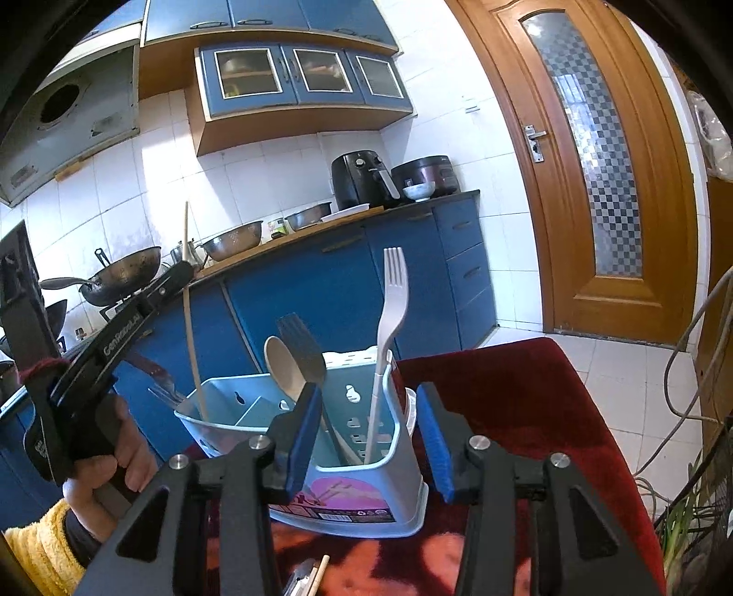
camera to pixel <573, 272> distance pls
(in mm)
I'd estimate 1064 mm.
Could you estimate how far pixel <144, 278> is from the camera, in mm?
It's about 651 mm away.
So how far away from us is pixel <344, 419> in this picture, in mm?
I'd estimate 208 mm.
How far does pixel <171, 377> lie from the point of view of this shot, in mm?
Depth: 196 mm.
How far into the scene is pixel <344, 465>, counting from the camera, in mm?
Pixel <344, 465> sits about 201 mm away.
